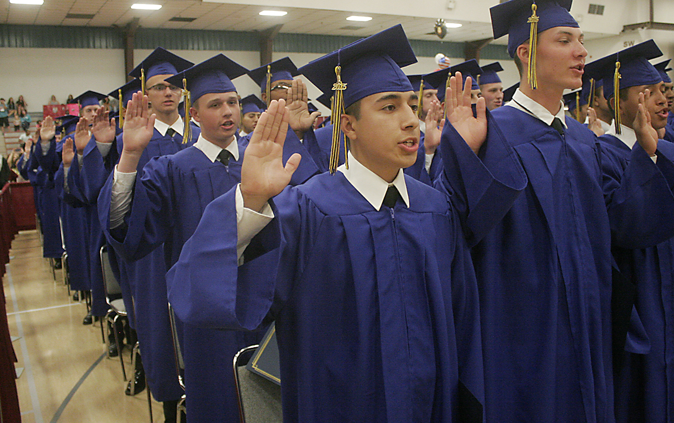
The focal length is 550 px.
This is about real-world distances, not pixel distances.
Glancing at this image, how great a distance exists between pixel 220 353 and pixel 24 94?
18.8m

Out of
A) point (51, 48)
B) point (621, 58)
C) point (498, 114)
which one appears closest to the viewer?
point (498, 114)

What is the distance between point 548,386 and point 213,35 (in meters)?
19.2

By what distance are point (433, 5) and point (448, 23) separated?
4.54 feet

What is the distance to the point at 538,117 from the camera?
8.03 feet

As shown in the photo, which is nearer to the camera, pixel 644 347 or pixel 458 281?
pixel 458 281

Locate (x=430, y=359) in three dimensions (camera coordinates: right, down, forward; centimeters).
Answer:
(30, 48, 180)

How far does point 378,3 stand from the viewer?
16.3m

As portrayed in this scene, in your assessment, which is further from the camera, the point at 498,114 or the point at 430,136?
the point at 430,136

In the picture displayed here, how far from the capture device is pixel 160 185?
298cm

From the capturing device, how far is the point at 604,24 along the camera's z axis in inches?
806

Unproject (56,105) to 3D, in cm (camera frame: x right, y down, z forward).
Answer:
(-930, -350, 1786)

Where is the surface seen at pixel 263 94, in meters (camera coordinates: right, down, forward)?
(-0.63, -1.00, 4.66)

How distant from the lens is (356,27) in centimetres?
1923

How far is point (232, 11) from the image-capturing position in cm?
1618

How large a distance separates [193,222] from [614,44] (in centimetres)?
2304

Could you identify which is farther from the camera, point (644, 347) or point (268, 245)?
point (644, 347)

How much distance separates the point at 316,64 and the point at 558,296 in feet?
4.48

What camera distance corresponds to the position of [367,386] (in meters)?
1.77

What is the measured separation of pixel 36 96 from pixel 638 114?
19.9 metres

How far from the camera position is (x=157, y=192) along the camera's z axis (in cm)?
295

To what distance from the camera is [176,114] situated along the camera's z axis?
172 inches

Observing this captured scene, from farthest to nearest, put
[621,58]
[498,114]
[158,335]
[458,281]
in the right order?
[158,335], [621,58], [498,114], [458,281]
